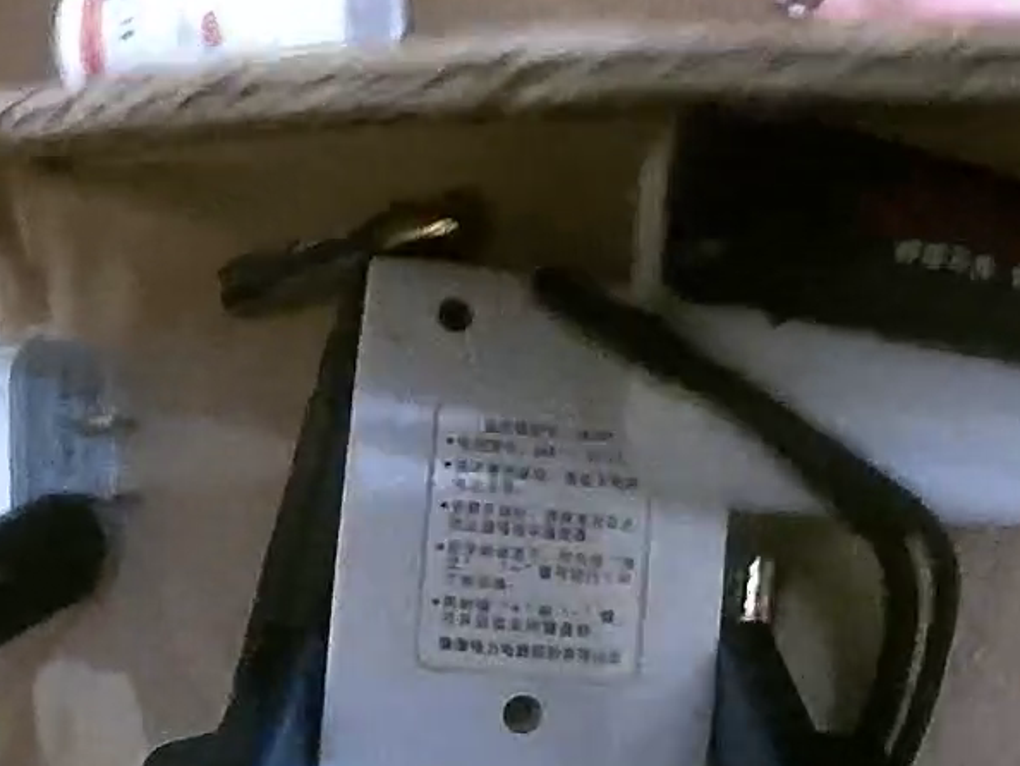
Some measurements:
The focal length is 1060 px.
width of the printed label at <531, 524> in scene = 23mm
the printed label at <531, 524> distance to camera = 107mm
